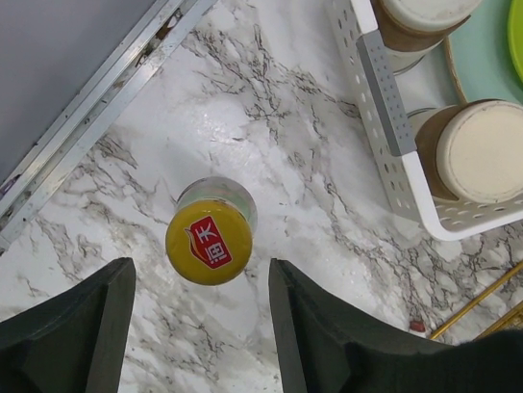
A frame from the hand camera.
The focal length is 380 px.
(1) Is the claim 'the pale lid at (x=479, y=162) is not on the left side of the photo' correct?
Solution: yes
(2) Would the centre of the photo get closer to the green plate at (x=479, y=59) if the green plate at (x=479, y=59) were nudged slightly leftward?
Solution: yes
